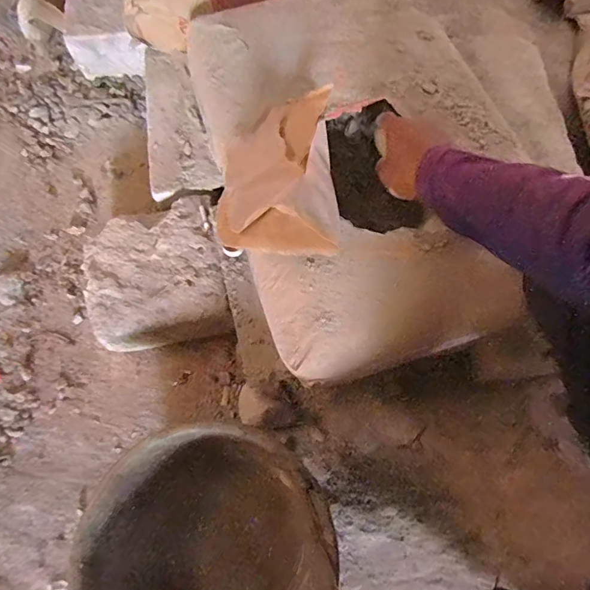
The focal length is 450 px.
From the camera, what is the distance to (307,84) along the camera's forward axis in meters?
0.57

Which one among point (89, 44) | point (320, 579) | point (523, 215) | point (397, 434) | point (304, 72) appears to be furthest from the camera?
point (89, 44)

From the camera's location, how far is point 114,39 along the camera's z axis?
82.5 cm

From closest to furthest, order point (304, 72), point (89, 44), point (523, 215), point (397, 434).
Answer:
point (523, 215), point (304, 72), point (397, 434), point (89, 44)

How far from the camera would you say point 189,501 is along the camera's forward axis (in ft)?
1.65

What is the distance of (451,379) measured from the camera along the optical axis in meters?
0.64

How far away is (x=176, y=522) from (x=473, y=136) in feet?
1.82

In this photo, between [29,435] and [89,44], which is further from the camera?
[89,44]

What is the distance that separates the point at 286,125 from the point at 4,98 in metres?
0.66

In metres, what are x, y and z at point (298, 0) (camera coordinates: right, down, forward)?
(0.005, -0.430, 0.654)

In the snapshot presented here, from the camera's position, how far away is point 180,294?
61.3cm

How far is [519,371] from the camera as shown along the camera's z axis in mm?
612

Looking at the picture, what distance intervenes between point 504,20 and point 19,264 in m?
1.02

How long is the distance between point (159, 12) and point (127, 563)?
76.3 cm

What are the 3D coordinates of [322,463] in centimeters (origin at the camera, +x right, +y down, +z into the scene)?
(3.8, 23.5, 62.4)

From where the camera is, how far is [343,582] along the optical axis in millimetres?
569

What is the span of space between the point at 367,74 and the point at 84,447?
629 mm

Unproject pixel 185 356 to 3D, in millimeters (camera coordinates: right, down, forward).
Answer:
(-166, 94, 685)

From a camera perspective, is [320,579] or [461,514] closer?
[320,579]

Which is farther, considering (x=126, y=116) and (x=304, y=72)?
(x=126, y=116)

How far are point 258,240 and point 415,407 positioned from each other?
0.36 meters

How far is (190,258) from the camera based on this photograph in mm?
633

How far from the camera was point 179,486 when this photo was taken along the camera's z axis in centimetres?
50.4
